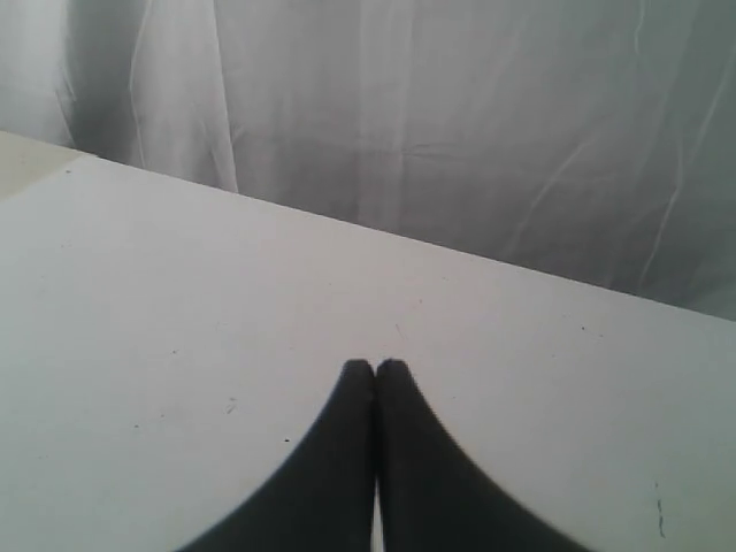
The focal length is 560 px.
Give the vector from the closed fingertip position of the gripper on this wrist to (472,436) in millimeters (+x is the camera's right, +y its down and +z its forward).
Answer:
(83, 118, 339)

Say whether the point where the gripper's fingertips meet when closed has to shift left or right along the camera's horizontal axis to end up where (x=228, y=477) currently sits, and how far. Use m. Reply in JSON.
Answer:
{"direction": "left", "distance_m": 0.102}

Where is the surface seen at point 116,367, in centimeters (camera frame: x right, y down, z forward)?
(-21.6, 10.1, 49.3)

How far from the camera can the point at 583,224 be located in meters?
0.722

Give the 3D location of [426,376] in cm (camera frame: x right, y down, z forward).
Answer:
(5.3, 11.2, 50.6)

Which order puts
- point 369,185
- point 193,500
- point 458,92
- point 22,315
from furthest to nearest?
point 369,185, point 458,92, point 22,315, point 193,500

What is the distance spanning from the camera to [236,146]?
32.76 inches

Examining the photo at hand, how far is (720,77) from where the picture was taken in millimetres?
573

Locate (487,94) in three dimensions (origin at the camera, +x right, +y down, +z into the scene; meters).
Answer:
(0.142, -0.184, 0.669)

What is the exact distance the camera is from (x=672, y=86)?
0.595 meters

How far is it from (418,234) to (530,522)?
75.8cm

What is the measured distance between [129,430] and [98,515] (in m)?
0.068

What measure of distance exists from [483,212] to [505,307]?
203 mm

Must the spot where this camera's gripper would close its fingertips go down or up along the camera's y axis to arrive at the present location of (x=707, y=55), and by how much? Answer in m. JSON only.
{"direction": "up", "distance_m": 0.225}

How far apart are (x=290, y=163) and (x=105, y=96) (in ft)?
0.978

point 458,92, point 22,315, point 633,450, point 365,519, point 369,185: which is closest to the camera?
point 365,519

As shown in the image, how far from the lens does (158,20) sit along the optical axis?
2.444ft

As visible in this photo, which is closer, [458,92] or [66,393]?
[66,393]

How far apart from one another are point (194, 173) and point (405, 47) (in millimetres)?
398

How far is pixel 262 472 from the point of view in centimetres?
42.0

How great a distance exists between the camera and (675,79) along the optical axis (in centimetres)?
59.0

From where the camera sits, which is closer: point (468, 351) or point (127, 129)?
point (468, 351)

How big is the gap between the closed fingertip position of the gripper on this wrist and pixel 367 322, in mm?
440

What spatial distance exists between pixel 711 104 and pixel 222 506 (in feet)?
1.951

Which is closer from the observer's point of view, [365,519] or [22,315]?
[365,519]

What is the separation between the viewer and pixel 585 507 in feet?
1.365

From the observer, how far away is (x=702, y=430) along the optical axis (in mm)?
481
